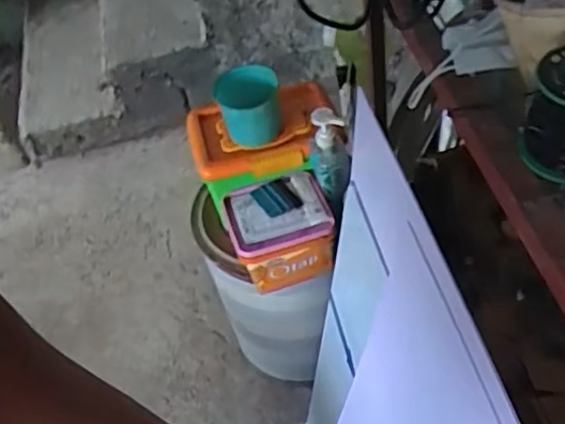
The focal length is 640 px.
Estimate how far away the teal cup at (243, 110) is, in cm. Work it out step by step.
Edge pixels: (247, 64), (246, 147)
Physical span ≈ 15.8 cm
Span in pixels = √((247 - 246)² + (147 - 64)²) = 83 px
Distance from the camera = focal length × physical span / span in pixels = 640 × 15.8 / 83 = 121.8 cm
